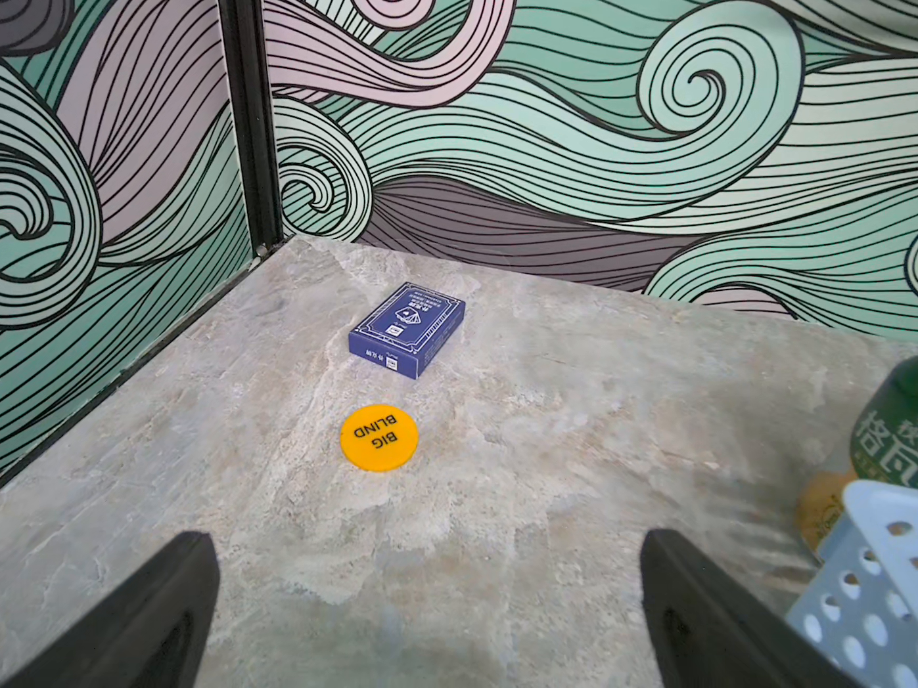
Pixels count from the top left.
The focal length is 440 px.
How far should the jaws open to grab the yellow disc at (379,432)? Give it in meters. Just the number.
0.049

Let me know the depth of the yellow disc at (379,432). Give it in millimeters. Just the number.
282

